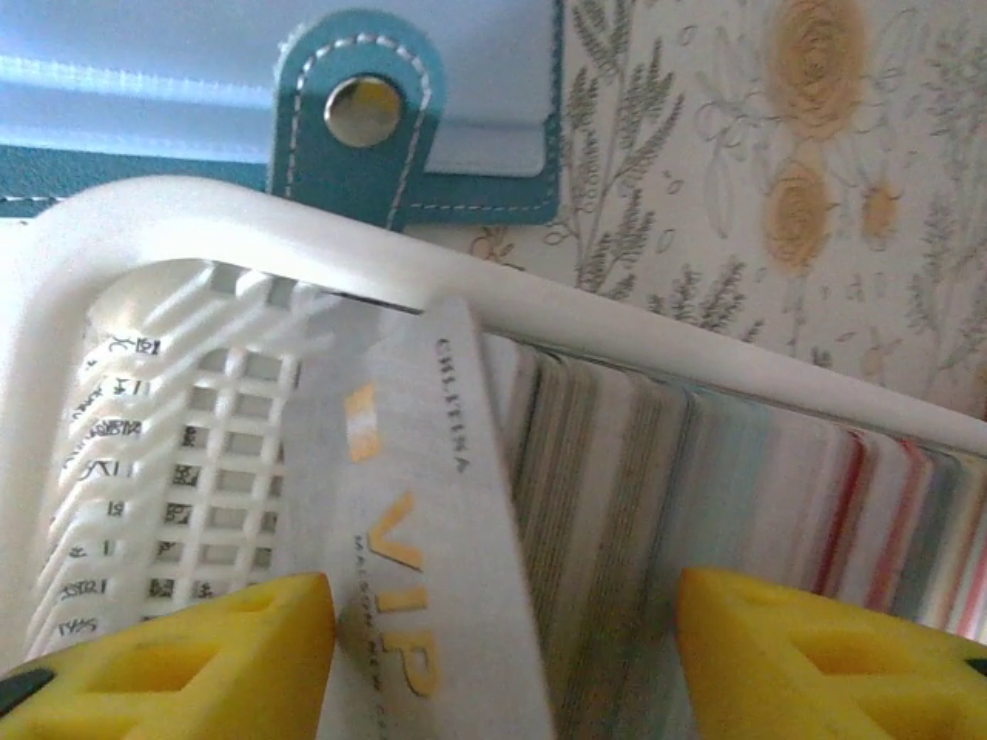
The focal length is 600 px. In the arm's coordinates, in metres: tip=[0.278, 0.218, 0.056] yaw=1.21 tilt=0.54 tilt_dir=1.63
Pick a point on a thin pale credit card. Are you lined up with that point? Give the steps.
Thin pale credit card: at (440, 586)
Going straight down, the gripper lands at: (505, 598)
Gap right in the picture ≈ -0.015 m
Gap up in the picture ≈ 0.014 m
Picture right, in the arm's axes = (cos(yaw), sin(yaw)) = (cos(1.21), sin(1.21)) = (0.353, 0.936)
Picture up, in the arm's axes = (-sin(yaw), cos(yaw)) = (-0.936, 0.353)
Move = gap right · picture right + gap up · picture up = -0.015 · (0.353, 0.936) + 0.014 · (-0.936, 0.353) = (-0.018, -0.009) m
Target = tip + move = (0.278, 0.218) + (-0.018, -0.009) = (0.260, 0.209) m
Length of the move = √((-0.018)² + (-0.009)²) = 0.02012 m
Lined up (within 0.02 m)? 0.02012 ≥ 0.02, so no
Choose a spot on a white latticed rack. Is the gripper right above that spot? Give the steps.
White latticed rack: at (648, 332)
Going straight down, the gripper lands at: (505, 598)
Gap right in the picture ≈ 0.030 m
Gap up in the picture ≈ 0.039 m
Picture right, in the arm's axes = (cos(yaw), sin(yaw)) = (cos(1.21), sin(1.21)) = (0.353, 0.936)
Picture up, in the arm's axes = (-sin(yaw), cos(yaw)) = (-0.936, 0.353)
Move = gap right · picture right + gap up · picture up = 0.030 · (0.353, 0.936) + 0.039 · (-0.936, 0.353) = (-0.026, 0.042) m
Target = tip + move = (0.278, 0.218) + (-0.026, 0.042) = (0.252, 0.260) m
Length of the move = √((-0.026)² + 0.042²) = 0.049 m
Lined up (within 0.02 m)? 0.049 ≥ 0.02, so no
